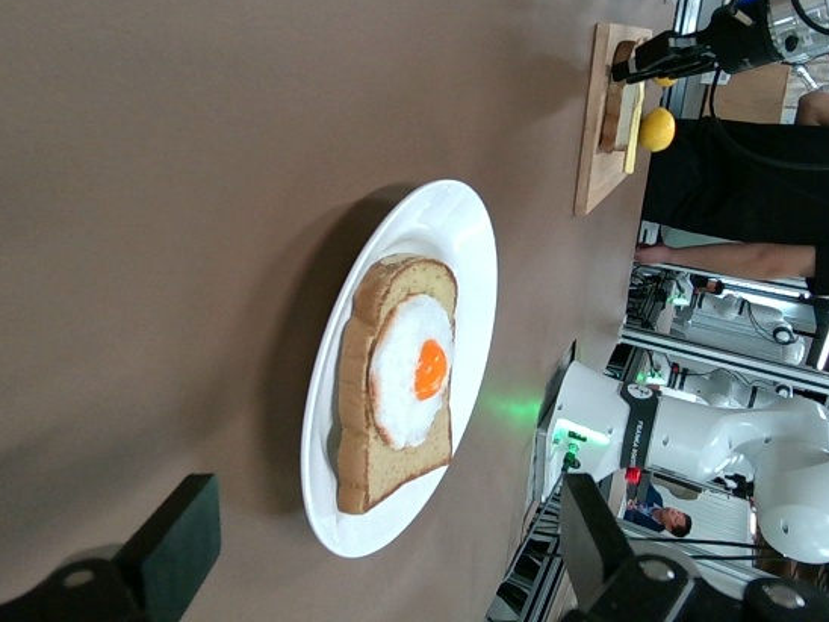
- Distance (the wooden cutting board located at (602, 168), the plate located at (442, 221)): 53 cm
- the wooden cutting board camera depth: 82 cm
- the egg range from camera: 33 cm
- the egg len: 9 cm
- the plate located at (442, 221) z distance from camera: 36 cm
